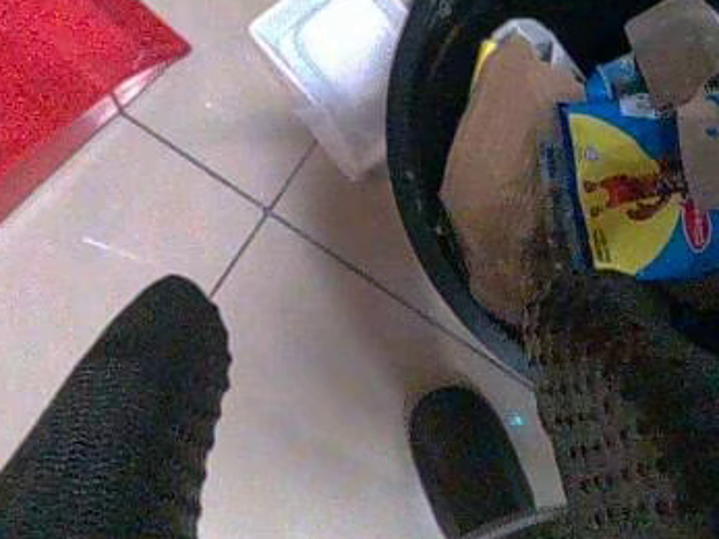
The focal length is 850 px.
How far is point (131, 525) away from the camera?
0.064m

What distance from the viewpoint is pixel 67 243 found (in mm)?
648

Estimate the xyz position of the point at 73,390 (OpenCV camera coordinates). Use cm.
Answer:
(-2.6, 1.1, 7.4)

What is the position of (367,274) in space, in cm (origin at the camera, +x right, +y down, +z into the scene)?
(0.6, 0.4, 61.5)

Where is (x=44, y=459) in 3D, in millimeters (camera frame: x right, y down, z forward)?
(-25, 15, 67)

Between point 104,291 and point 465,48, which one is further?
point 104,291

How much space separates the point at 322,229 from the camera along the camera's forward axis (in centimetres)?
62.2

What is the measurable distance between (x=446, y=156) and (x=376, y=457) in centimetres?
24.1

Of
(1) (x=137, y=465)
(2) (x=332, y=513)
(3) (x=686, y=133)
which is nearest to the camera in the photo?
(1) (x=137, y=465)

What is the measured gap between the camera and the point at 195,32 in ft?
2.105

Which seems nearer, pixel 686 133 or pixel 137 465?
pixel 137 465

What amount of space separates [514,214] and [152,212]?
293 millimetres

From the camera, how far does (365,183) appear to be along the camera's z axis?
617 millimetres

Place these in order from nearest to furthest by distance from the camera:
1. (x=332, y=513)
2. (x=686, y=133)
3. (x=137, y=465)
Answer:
1. (x=137, y=465)
2. (x=686, y=133)
3. (x=332, y=513)

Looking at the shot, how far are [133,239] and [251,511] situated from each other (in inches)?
8.77

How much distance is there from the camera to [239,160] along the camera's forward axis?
0.635 m

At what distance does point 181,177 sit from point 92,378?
0.582m

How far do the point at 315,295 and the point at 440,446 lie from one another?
0.143 metres

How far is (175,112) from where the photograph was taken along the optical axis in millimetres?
643

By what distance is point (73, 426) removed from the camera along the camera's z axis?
0.228 feet

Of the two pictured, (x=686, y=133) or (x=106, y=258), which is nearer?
(x=686, y=133)

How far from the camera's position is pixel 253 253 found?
2.070 ft
